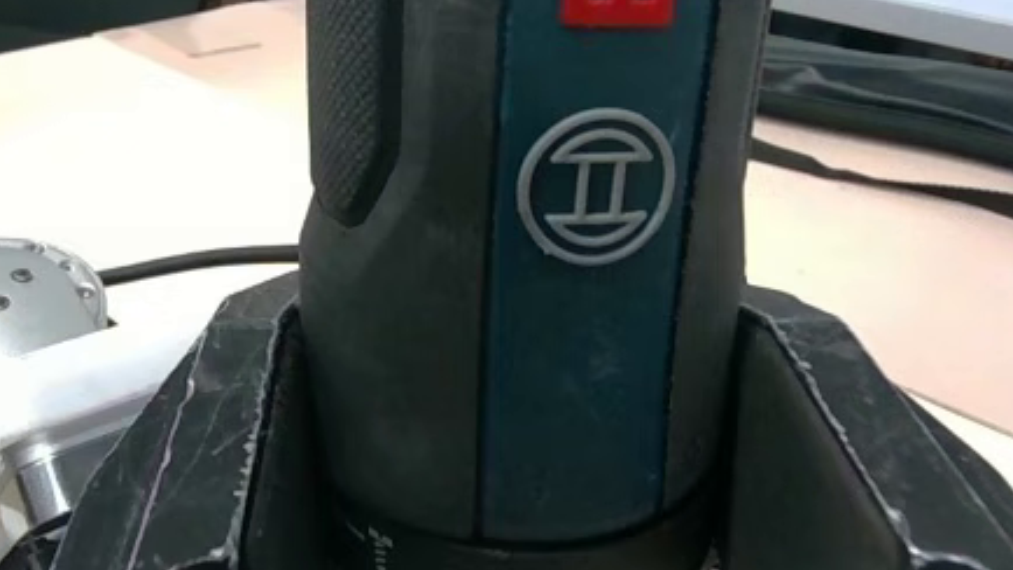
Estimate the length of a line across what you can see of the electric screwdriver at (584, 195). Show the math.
Actual size ~ 3.2 cm
Edges: (316, 192), (741, 197)
Size in the image = sqrt((741 - 316)**2 + (197 - 192)**2) = 425 px
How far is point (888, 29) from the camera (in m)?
0.784
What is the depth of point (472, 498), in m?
0.069
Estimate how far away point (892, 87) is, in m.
0.559
